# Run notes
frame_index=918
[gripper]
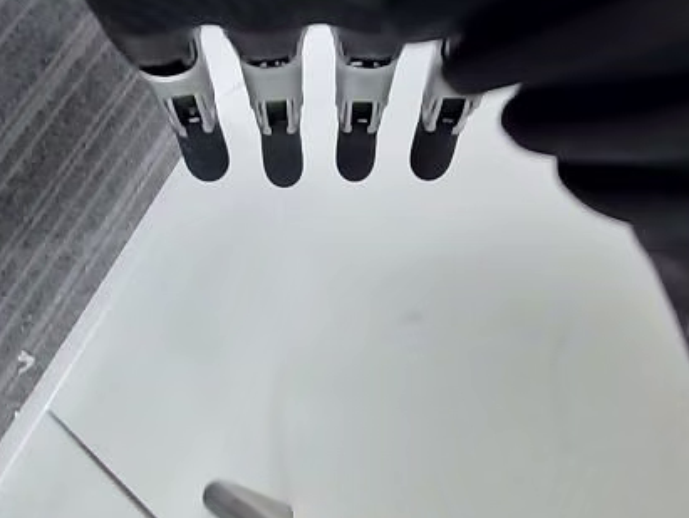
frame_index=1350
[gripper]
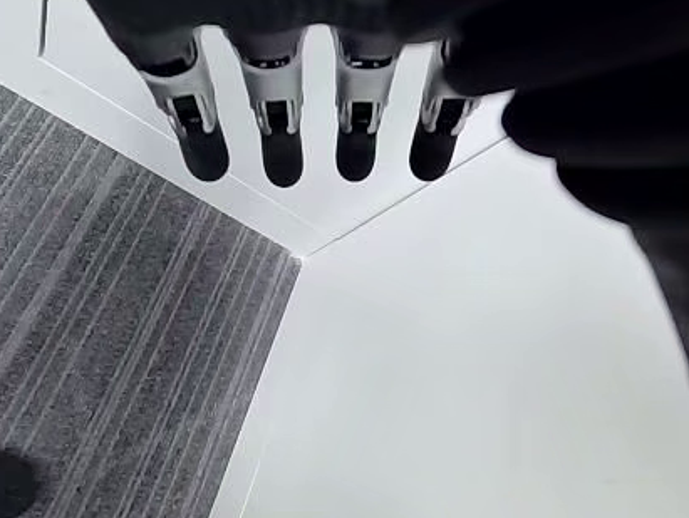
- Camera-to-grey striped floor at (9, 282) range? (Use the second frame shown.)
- approx. 55.5cm
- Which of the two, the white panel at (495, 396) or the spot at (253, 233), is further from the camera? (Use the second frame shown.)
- the spot at (253, 233)
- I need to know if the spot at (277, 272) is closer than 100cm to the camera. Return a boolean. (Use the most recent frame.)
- true
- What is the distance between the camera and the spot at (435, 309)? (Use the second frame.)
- approx. 41.6cm
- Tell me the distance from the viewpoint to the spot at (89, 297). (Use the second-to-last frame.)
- approx. 58.6cm
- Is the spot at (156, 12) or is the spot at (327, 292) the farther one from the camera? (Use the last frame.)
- the spot at (327, 292)
